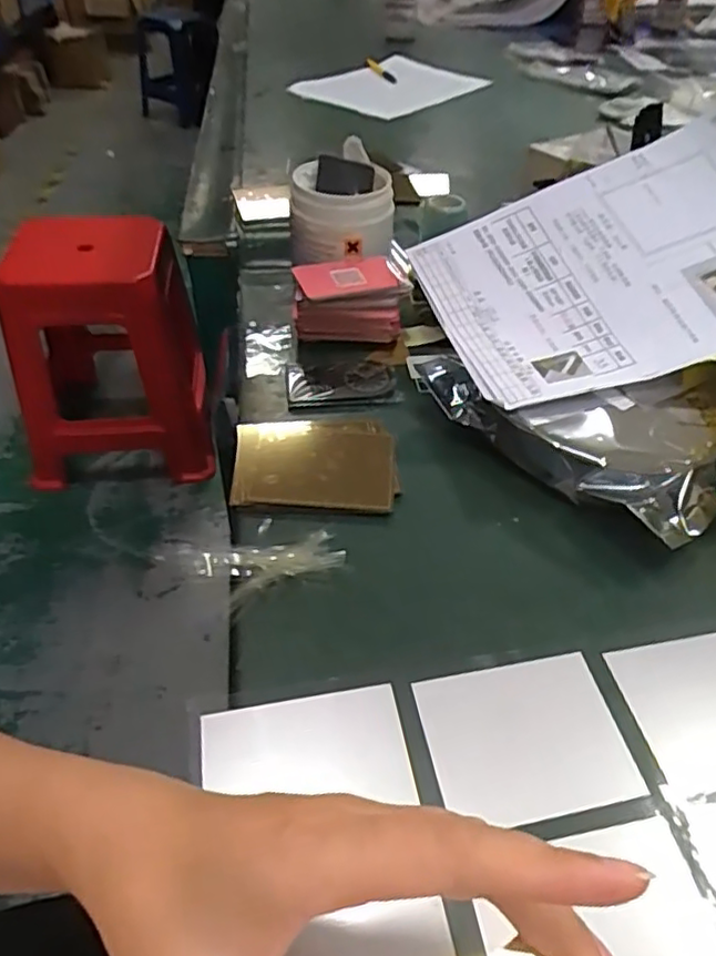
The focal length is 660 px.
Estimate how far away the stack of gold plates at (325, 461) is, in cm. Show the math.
Edge pixels: (234, 459), (397, 468)
Real size ≈ 11.6 cm
Apparent size = √((397 − 234)² + (468 − 459)²) = 163 px
Distance from the camera = focal length × real size ÷ apparent size = 660 × 11.6 ÷ 163 = 47.0 cm
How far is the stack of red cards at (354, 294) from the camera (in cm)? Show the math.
Edge pixels: (294, 296), (401, 296)
Real size ≈ 9.4 cm
Apparent size = 401 − 294 = 107 px
Distance from the camera = focal length × real size ÷ apparent size = 660 × 9.4 ÷ 107 = 58.0 cm
